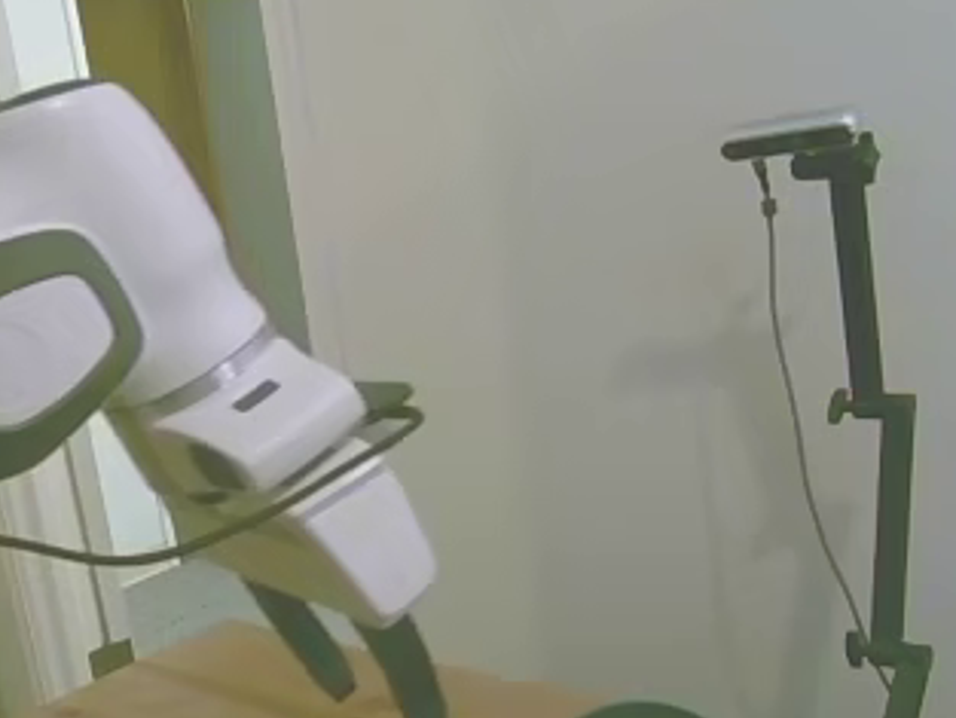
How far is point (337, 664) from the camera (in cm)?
67.4
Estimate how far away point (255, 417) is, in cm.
50.9
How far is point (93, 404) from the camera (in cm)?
48.1
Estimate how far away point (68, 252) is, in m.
0.466
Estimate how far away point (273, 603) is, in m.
0.648
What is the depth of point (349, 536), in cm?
50.5
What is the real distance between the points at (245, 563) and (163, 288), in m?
0.167
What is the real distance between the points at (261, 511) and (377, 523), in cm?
7.4
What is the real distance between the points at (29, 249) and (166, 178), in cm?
7.2
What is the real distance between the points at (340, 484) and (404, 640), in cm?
10.6
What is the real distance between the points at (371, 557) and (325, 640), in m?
0.169
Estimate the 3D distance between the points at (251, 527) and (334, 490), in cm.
8.6
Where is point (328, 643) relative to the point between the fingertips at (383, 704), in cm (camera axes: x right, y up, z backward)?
-3.1, 3.0, -2.3
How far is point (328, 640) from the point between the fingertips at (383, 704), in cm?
5.0
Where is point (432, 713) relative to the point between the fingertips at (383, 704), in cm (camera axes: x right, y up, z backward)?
2.5, 0.3, 4.3
